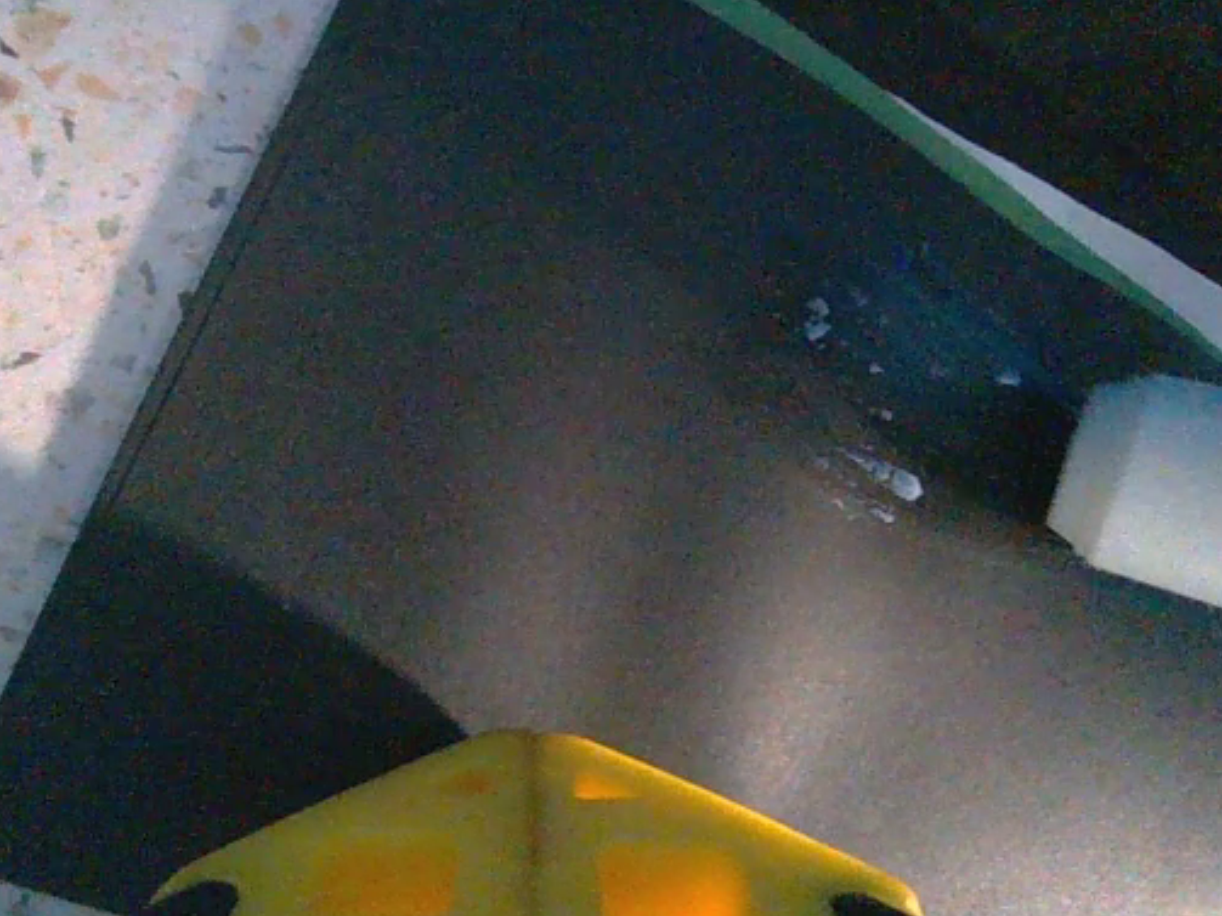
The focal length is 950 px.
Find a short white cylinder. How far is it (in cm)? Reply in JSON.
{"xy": [1174, 499], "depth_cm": 10.0}
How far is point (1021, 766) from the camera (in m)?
0.113
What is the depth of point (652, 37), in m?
0.103
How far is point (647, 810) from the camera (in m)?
0.075
